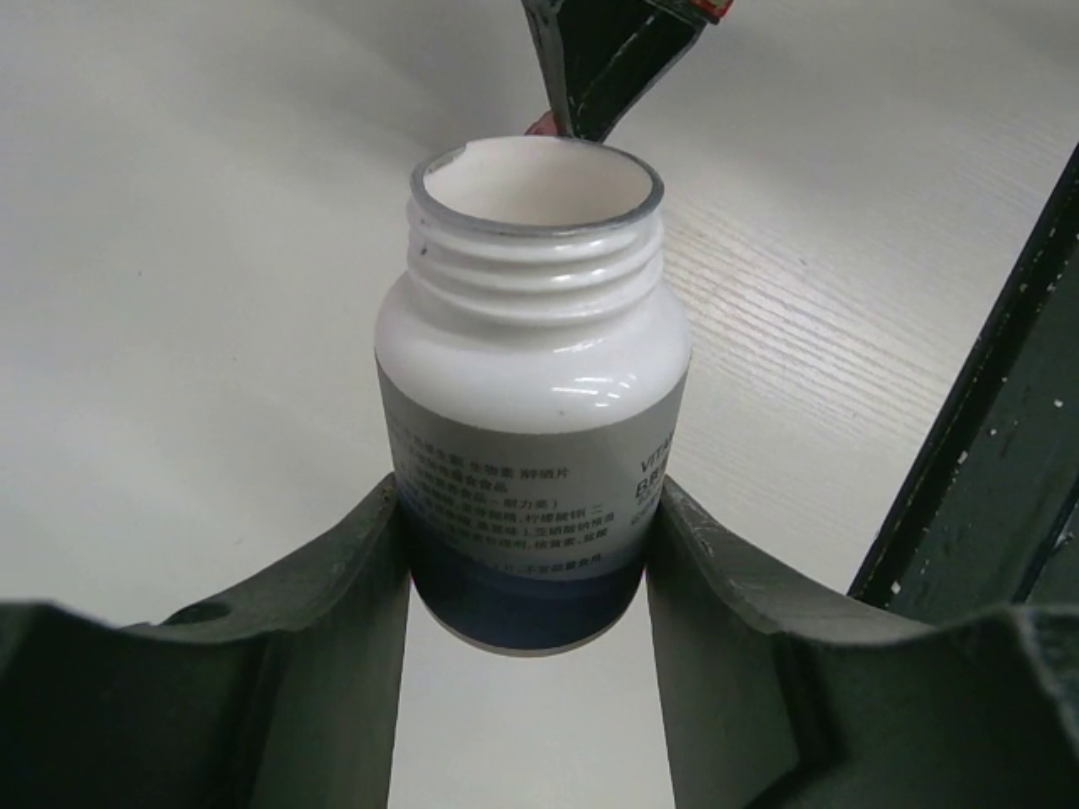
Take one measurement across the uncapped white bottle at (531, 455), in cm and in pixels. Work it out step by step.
Real size ~ 9.4 cm
Edges: (531, 137), (531, 654)
Size in pixels = 654 - 137 = 517 px
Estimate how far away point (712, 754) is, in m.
0.088
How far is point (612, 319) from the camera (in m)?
0.093
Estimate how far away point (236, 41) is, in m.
0.355
